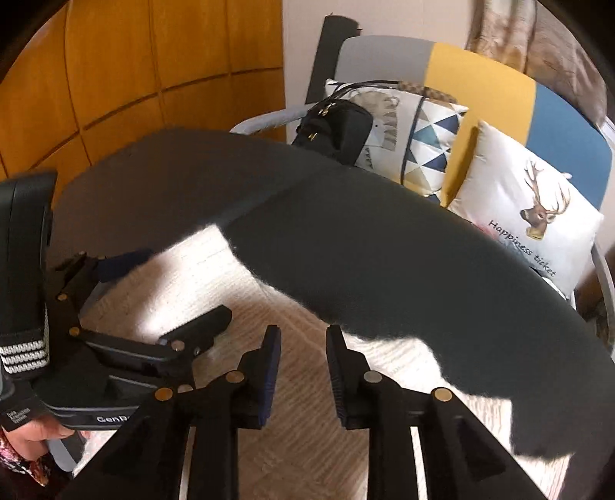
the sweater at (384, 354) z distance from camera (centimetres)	15.1
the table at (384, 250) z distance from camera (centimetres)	22.8
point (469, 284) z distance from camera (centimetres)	19.8
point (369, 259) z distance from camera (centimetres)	22.1
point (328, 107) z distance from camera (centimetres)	62.4
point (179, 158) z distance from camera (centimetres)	43.2
